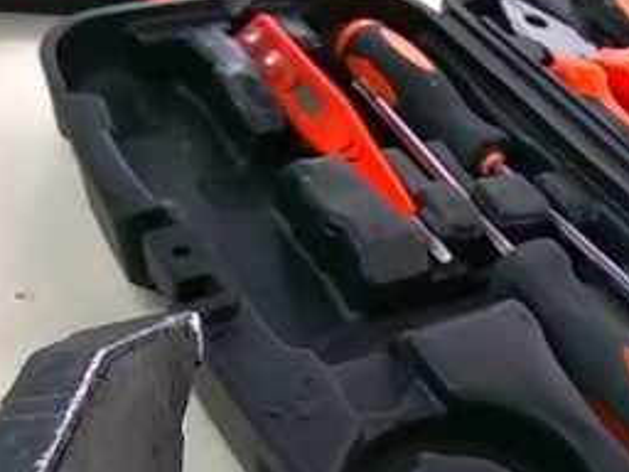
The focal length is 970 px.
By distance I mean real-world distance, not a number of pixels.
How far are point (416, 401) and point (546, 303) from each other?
4.8cm

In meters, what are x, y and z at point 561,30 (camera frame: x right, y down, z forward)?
(0.093, -0.077, 0.363)

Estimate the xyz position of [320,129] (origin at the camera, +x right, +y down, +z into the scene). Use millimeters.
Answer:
(3, -32, 302)

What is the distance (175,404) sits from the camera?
3.84 inches

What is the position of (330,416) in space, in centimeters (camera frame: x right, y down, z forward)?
(0.4, 3.9, 21.0)

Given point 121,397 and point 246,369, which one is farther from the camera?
point 246,369

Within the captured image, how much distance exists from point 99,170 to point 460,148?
10.8 cm

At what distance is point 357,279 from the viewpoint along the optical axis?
0.837ft

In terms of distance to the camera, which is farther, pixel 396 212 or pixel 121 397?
pixel 396 212

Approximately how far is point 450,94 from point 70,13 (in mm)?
148

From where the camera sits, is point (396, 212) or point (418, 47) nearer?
point (396, 212)

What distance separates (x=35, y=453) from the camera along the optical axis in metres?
0.067

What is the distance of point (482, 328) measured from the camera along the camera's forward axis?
0.764ft

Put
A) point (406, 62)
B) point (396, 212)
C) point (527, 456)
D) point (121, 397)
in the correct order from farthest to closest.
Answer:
point (406, 62) > point (396, 212) > point (527, 456) > point (121, 397)

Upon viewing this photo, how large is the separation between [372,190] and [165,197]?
6.0 cm

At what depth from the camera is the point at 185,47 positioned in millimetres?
331

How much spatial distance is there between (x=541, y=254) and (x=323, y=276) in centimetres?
5.9

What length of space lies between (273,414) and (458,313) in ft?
0.226

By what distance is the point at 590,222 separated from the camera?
0.282 metres

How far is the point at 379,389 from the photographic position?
0.223 m

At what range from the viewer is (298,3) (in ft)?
1.163

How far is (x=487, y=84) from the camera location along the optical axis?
329mm

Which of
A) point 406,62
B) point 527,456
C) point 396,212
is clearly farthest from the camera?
point 406,62
